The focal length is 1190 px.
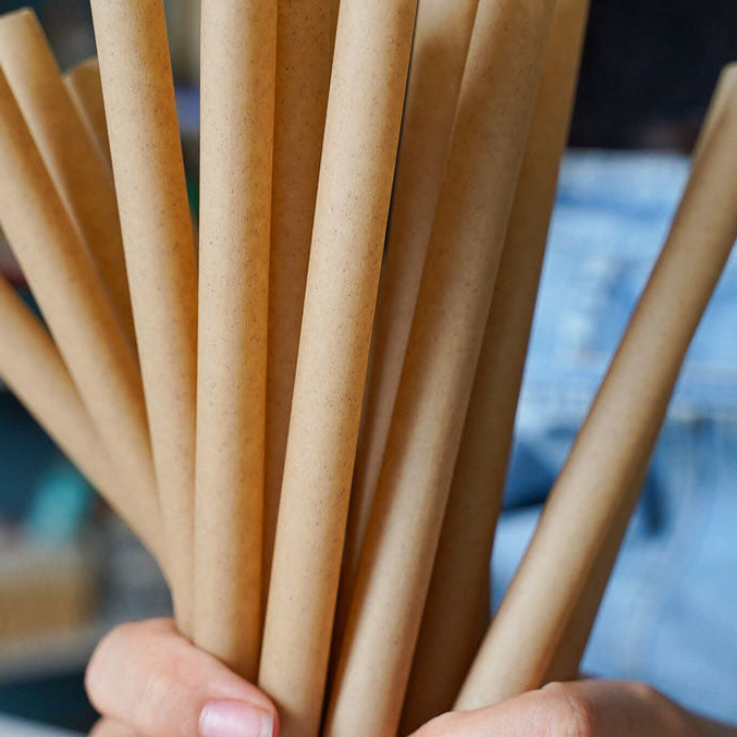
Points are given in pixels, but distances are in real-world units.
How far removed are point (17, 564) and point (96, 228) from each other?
116 cm

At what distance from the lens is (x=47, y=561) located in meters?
1.31

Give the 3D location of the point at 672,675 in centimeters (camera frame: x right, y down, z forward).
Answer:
(11, 11, 44)

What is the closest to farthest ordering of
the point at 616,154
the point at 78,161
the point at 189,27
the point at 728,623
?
the point at 78,161, the point at 728,623, the point at 616,154, the point at 189,27

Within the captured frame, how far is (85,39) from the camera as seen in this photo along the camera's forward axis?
135cm

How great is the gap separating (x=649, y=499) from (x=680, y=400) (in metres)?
0.04

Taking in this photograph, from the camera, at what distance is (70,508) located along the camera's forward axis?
1379 mm

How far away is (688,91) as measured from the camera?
1.88ft

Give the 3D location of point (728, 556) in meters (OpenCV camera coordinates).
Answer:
(0.13, 0.07, 0.43)

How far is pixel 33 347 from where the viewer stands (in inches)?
7.9

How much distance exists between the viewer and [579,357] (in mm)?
476

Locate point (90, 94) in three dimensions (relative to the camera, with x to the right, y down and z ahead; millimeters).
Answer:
(-49, -48, 206)

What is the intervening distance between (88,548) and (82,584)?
0.14 feet

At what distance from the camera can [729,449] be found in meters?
0.44

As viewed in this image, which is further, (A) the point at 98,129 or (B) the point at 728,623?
(B) the point at 728,623

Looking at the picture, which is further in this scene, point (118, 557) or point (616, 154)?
point (118, 557)

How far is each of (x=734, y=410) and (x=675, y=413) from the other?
2 centimetres

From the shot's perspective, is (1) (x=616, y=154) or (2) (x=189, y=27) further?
(2) (x=189, y=27)

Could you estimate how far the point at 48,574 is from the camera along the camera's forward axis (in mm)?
1312

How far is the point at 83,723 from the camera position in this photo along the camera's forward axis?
1504 millimetres

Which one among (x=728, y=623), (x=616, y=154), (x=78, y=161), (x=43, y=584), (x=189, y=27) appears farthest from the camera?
(x=189, y=27)

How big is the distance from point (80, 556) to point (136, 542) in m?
0.12

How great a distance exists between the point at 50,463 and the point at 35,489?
0.04m
